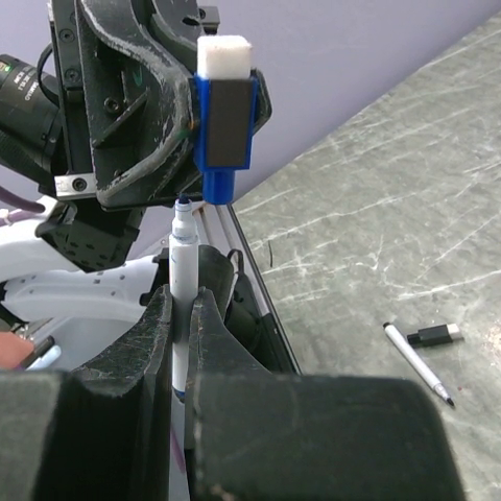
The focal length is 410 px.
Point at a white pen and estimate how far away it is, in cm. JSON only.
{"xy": [392, 333], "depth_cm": 37.0}
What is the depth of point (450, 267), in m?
0.382
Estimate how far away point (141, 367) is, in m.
0.079
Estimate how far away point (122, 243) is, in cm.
30.5
